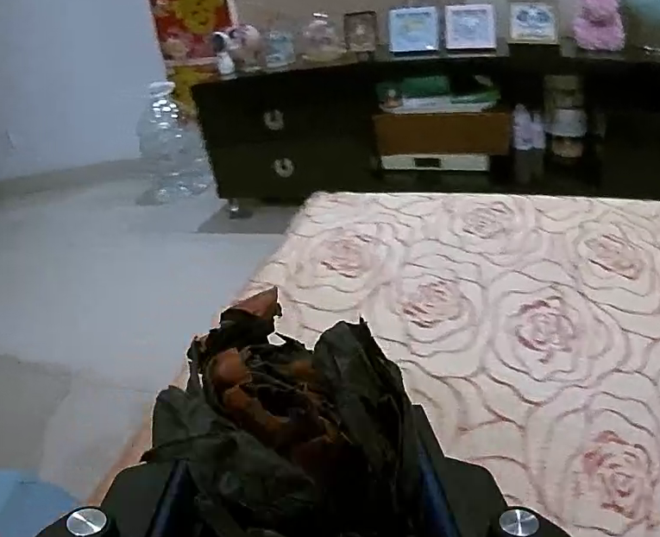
Query: Guess how far point (621, 424) is from the lens. Measure in inches.
Result: That's 11.4 in.
Query: Which of the two, the bench at (654, 348) or the crumpled black plastic bag at (292, 486), is further from the camera?
Result: Probably the bench.
Query: What distance separates point (105, 339) from the camera? Measure in inches.
Result: 47.0 in, roughly.
Query: From this vantage point, how far off is point (128, 81)? Measure in inches.
Result: Somewhere near 78.6 in.
Query: Which object lies further away from the lens, point (444, 489) or point (59, 197)?
Result: The more distant is point (59, 197).
Query: So is point (325, 36) further from the camera than 100 in, would you say? (yes/no)
Result: no
Query: distance from camera to point (587, 278)? Measure in inches.
Result: Roughly 16.9 in.
